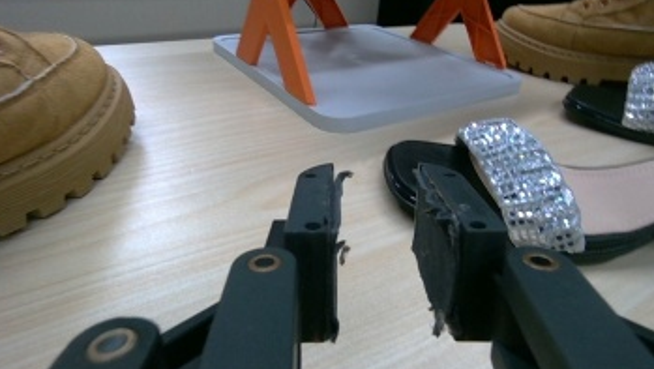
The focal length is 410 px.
What's the distance to pixel (85, 255) from the camera position? -> 18.2 cm
Can you estimate how far pixel (186, 300) is from pixel (313, 186)? -> 10.1 cm
dist pixel (85, 255) to pixel (40, 169)? -> 4.4 cm
In the actual world, pixel (613, 162) is how far from pixel (160, 182)? -> 30.4 cm
By how much does the camera's distance to pixel (160, 182) exceed its distance to pixel (40, 169)? -> 4.6 cm
Checking: how far is pixel (139, 235) from my camera right now? -> 19.5 cm
camera to pixel (613, 162) distance pls -> 28.2 cm
which one closer to camera, pixel (313, 186) or pixel (186, 300)? -> Pixel (313, 186)
